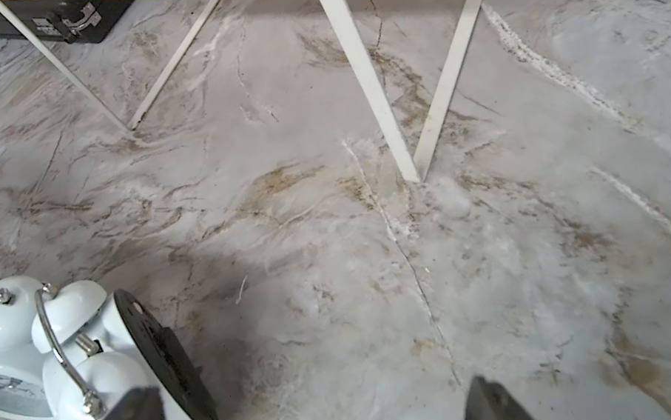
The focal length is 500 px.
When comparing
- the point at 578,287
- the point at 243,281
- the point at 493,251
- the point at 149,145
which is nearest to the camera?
the point at 578,287

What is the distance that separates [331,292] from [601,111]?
189 mm

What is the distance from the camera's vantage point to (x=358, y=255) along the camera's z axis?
1.022 ft

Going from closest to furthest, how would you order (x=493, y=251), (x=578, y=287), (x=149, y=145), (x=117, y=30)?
(x=578, y=287), (x=493, y=251), (x=149, y=145), (x=117, y=30)

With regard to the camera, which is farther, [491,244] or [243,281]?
[243,281]

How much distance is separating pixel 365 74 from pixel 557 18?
0.601ft

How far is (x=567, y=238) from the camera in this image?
272mm

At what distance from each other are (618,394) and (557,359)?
1.02 inches

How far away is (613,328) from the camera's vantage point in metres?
0.247

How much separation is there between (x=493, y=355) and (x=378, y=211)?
4.01 inches

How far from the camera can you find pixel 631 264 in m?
0.255

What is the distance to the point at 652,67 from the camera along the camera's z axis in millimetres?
297

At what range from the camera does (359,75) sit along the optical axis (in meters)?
0.242

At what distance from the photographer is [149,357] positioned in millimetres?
236

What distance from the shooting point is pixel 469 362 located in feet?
0.863

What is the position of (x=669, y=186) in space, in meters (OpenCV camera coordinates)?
(0.172, -0.013, 0.265)

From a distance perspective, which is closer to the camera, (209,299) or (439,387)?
(439,387)

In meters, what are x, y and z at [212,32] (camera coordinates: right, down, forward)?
(-0.126, -0.169, 0.484)

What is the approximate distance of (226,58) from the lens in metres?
0.454

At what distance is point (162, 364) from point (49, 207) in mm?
277

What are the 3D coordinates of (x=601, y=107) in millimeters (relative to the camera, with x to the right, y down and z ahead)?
(158, -58, 297)

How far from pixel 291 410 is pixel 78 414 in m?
0.112

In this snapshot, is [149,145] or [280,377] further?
[149,145]
